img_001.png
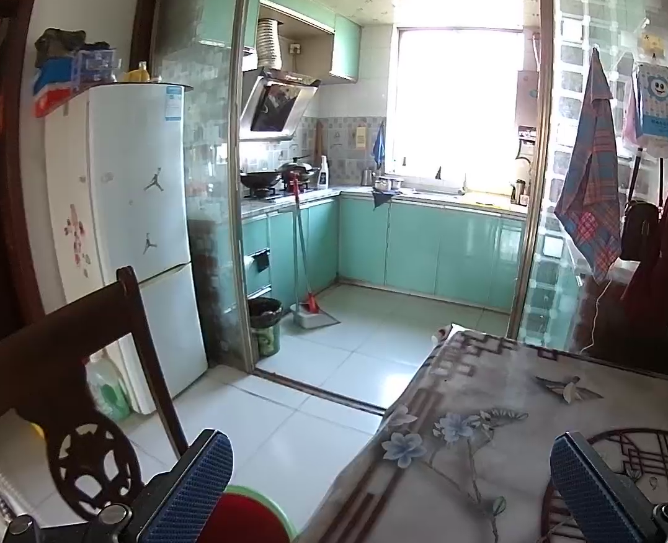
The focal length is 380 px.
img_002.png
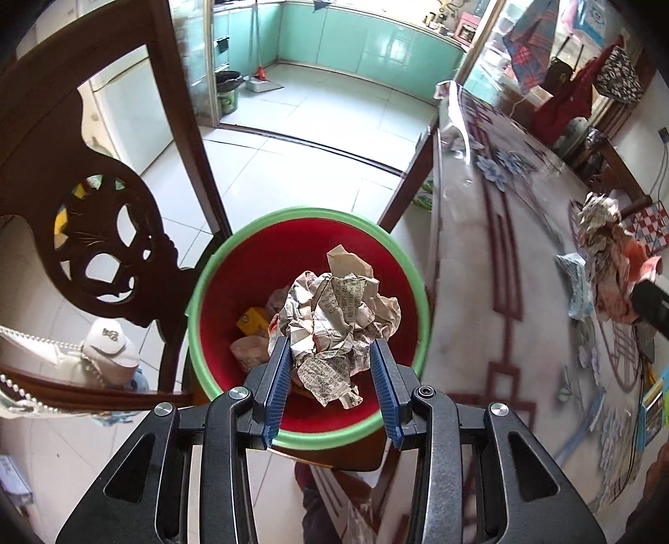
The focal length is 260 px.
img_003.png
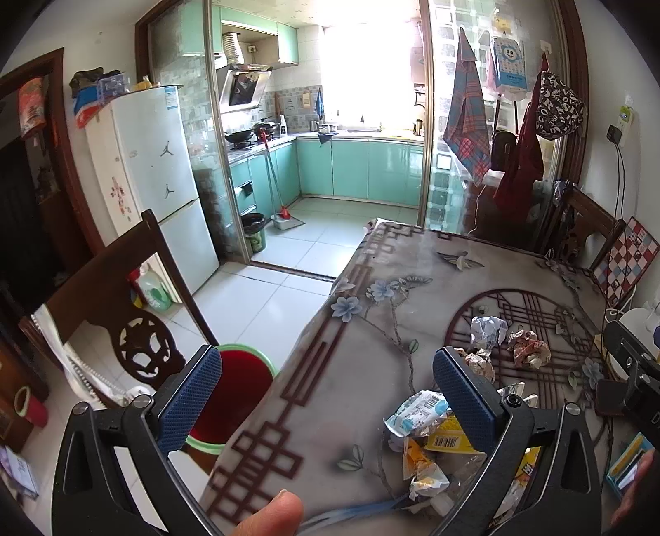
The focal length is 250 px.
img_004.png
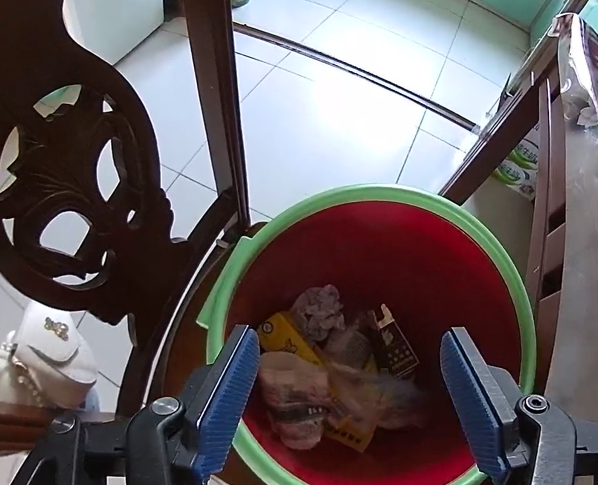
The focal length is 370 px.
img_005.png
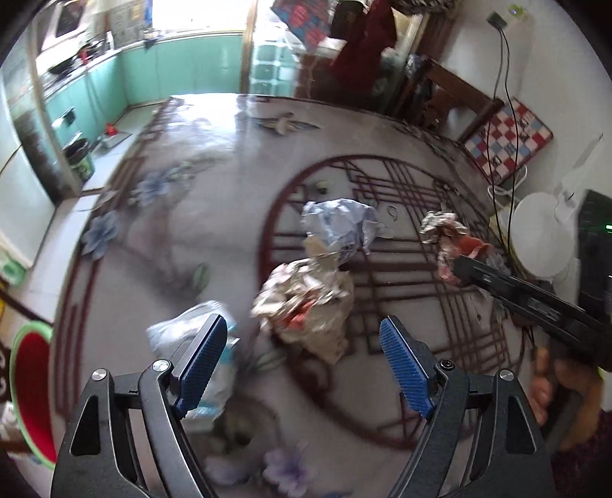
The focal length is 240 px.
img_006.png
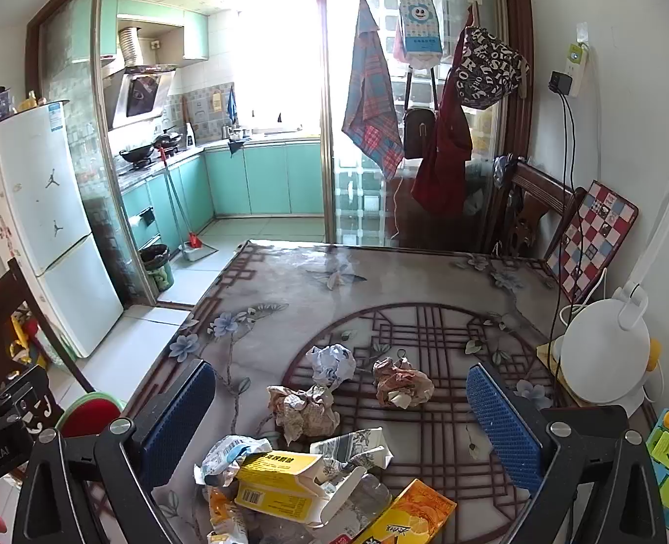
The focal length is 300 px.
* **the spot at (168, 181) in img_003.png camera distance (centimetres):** 128
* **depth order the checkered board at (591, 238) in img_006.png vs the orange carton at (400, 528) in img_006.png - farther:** checkered board
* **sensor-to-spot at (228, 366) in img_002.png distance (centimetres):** 26
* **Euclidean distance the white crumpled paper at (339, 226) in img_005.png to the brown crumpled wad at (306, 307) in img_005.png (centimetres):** 8
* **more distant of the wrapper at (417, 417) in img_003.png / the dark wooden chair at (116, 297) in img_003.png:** dark wooden chair
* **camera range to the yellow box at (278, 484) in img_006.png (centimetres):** 23
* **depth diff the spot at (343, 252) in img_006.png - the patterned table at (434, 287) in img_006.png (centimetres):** 13
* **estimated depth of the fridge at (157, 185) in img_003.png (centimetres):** 121
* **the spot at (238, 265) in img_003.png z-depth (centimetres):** 192
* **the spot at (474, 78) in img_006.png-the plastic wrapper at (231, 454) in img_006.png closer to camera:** plastic wrapper at (231, 454) in img_006.png
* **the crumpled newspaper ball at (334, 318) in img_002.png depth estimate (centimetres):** 12
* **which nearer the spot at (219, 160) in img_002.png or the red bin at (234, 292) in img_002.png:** red bin at (234, 292) in img_002.png
